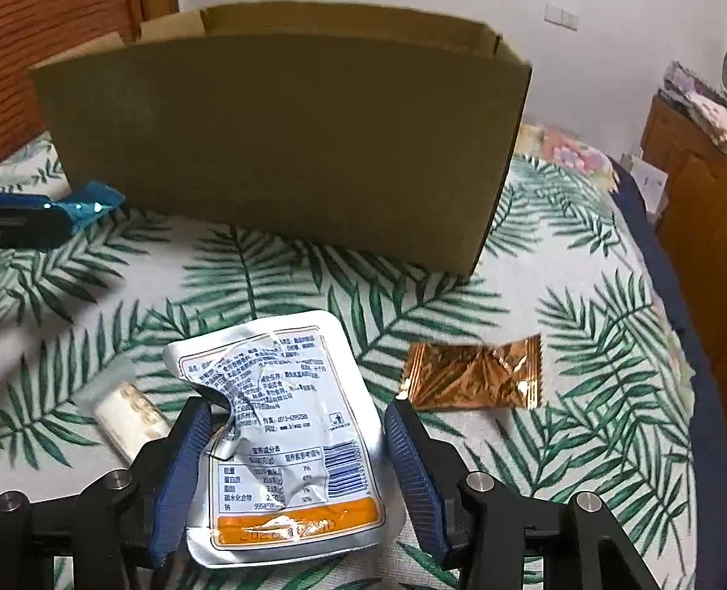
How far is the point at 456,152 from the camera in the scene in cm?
16.3

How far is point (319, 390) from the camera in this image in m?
0.12

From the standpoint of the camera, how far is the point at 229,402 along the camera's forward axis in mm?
107

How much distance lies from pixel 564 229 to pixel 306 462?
10.20 inches

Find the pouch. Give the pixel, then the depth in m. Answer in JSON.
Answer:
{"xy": [281, 442], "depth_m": 0.104}

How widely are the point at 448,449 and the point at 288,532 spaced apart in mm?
50

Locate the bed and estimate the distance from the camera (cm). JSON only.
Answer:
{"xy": [591, 328], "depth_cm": 20.0}

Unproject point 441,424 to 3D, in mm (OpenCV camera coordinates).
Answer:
(34, 53, 155)

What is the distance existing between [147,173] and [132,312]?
0.10 metres

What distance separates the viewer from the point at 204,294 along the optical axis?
19.0 cm

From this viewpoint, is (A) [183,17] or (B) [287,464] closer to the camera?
(B) [287,464]

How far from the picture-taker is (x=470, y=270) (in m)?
0.21

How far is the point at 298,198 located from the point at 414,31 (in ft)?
0.78

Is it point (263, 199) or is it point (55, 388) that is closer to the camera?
point (55, 388)

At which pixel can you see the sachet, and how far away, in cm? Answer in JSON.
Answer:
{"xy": [474, 379], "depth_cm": 15.8}

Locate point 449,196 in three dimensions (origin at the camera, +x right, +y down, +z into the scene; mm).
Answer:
(43, -47, 181)

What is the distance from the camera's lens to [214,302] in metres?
0.19

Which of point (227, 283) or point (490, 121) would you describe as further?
point (227, 283)

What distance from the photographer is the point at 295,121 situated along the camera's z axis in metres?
0.17

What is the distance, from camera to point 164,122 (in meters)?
0.18
